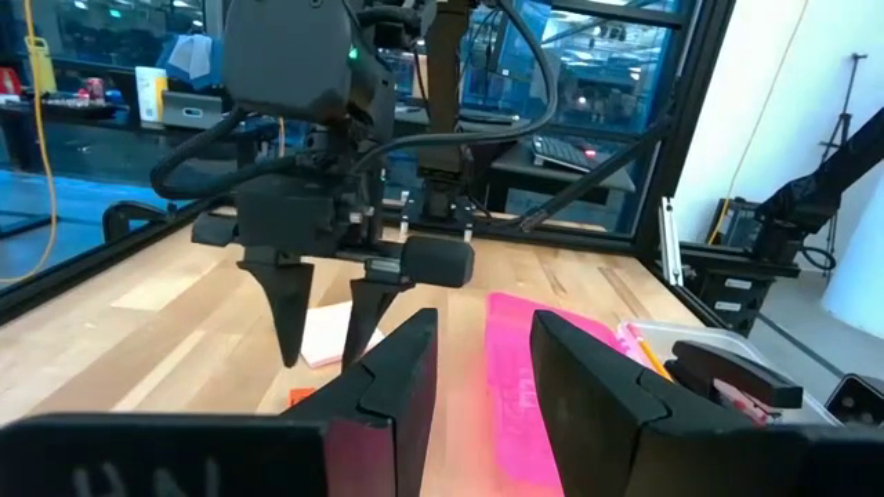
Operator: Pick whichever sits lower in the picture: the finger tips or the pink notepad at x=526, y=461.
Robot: The pink notepad at x=526, y=461.
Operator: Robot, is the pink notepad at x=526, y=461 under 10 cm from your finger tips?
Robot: No.
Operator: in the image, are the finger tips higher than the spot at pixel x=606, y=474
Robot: Yes.
